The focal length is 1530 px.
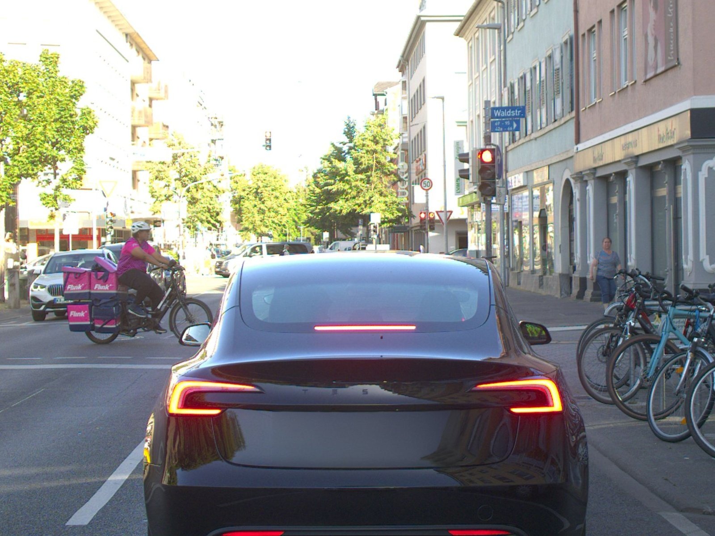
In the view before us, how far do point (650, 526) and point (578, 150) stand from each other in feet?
112

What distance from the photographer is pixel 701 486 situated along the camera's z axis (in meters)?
9.51

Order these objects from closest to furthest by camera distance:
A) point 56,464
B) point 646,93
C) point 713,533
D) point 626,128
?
point 713,533 → point 56,464 → point 646,93 → point 626,128

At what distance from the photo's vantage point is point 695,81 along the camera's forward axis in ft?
92.5

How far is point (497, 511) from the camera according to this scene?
18.3 ft

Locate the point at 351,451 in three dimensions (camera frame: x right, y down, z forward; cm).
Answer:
(-2, 68, 573)

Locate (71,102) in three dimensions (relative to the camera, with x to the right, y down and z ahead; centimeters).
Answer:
(-1000, -574, 5351)

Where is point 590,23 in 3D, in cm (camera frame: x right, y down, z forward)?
(598, -625, 3928)

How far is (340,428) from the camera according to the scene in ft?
18.8

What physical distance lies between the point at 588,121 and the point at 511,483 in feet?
116

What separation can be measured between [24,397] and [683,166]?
1794 centimetres

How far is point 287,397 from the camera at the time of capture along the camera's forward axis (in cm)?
564

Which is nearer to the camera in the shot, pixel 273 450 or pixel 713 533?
pixel 273 450

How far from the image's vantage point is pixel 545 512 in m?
5.72

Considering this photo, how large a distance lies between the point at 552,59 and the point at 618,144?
11.7m

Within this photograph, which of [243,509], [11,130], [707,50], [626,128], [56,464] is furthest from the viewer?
[11,130]

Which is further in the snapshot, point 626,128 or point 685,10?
point 626,128

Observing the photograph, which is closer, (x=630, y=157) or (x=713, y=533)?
(x=713, y=533)

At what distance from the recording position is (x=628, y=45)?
3498 cm

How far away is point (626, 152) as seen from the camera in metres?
34.4

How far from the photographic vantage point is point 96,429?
1278 cm

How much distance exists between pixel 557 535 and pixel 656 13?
27.0 m

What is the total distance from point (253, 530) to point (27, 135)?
39382mm
